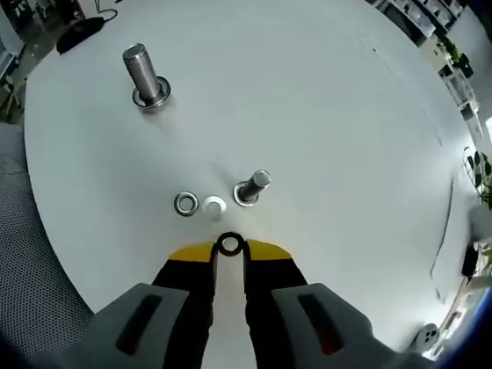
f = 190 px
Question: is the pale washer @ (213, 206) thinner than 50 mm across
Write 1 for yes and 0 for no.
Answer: 1

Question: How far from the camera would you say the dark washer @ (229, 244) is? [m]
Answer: 0.133 m

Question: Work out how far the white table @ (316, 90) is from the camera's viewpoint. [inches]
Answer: 7.2 in

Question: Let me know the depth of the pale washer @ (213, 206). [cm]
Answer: 14.5 cm

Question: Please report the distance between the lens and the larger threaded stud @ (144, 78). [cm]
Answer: 13.1 cm

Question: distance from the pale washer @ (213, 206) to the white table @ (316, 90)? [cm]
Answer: 16.9 cm

